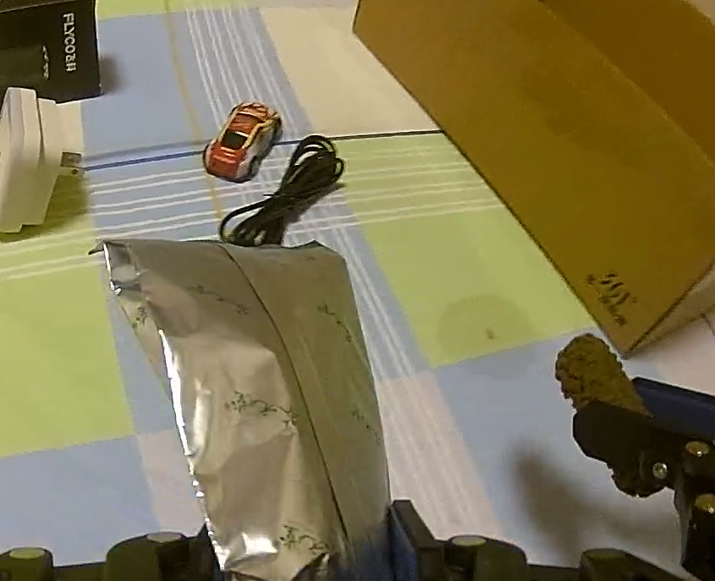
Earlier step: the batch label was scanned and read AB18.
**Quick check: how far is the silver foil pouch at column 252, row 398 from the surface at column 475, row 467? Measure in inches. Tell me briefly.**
Close to 7.5 inches.

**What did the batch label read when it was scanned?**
The batch label read AB18.

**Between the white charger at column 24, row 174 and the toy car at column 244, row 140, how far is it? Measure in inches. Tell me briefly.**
Looks like 5.2 inches.

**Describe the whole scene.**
A shiny silver packet stands at the front, over a cloth of blue, green and white checks. Behind it are a small red and yellow toy car, a coiled black cable and a white plug, with a black box in the top left corner. A large brown cardboard box is on the right, near a dark clamp-like part with a rough brown piece.

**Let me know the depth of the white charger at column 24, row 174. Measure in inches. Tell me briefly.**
I'd estimate 11.1 inches.

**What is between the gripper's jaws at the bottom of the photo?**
A silver foil pouch

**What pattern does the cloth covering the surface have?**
Checks with thin stripes

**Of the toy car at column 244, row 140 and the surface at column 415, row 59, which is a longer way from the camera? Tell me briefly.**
The surface at column 415, row 59 lies farther out.

